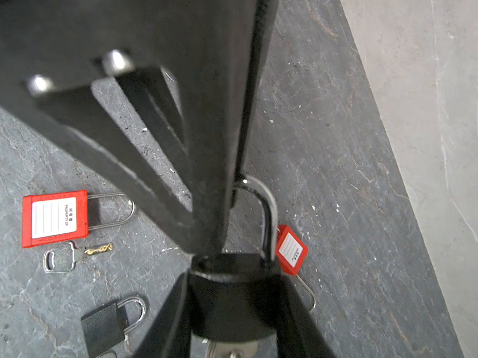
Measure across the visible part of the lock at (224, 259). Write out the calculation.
Physical size ≈ 3.1 cm
Edge pixels: (192, 259), (276, 259)
Size in pixels = 276 - 192 = 84 px
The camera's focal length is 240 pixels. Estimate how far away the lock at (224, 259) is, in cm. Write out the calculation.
Depth = focal length * physical size / size in pixels = 240 * 3.1 / 84 = 8.9 cm
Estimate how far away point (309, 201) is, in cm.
36.9
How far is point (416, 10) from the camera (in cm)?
45.6
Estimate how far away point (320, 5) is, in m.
0.502
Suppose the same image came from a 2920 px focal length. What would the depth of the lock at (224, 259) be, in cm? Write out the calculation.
Depth = focal length * physical size / size in pixels = 2920 * 3.1 / 84 = 107.8 cm
